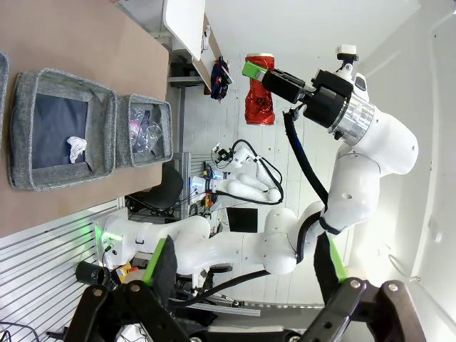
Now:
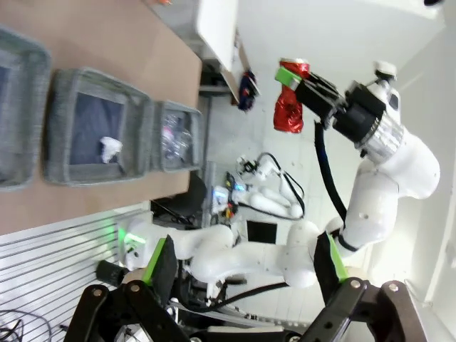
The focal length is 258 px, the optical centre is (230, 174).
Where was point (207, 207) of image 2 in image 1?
[185, 198]
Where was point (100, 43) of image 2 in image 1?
[60, 41]
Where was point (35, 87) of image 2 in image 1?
out of view
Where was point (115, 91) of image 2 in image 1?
[79, 89]
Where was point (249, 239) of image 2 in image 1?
[231, 226]
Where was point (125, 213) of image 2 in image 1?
[100, 211]
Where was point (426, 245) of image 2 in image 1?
[408, 223]
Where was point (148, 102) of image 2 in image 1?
[113, 97]
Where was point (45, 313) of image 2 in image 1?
[31, 321]
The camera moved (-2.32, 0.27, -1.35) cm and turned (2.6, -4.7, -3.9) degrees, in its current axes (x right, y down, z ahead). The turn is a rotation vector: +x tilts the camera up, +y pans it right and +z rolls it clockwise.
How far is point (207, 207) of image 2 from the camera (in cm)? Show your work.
Same point in image 1: (185, 198)
Lens distortion: small
With the camera's turn undone = (185, 198) rotated by (-2.6, 4.7, 3.9) degrees = (204, 207)
Parallax in x = 204 − 207 = -3 px, too small to triangulate
Depth ≈ 200.4 cm
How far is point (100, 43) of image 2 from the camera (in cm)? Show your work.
Same point in image 1: (60, 41)
Lens distortion: too large to triangulate
Depth ≈ 49.9 cm
